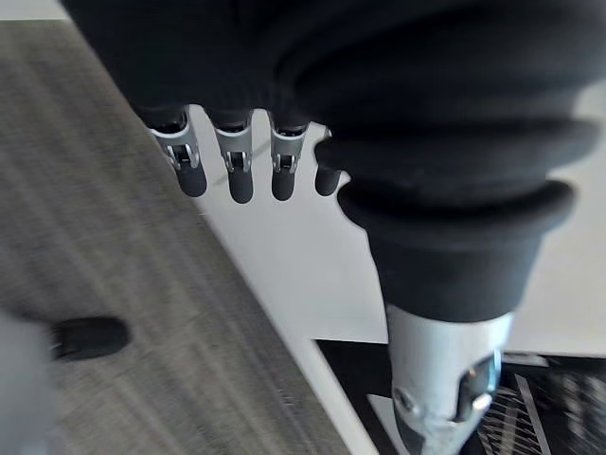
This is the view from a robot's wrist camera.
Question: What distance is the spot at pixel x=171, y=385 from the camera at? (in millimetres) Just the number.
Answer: 569

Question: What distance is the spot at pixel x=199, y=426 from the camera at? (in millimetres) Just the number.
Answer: 595

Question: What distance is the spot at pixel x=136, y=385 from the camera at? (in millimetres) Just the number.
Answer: 531

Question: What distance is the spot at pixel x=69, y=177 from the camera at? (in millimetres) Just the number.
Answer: 514

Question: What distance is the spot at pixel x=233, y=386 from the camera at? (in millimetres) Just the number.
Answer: 656

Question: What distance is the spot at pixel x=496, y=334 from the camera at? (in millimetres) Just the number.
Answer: 83

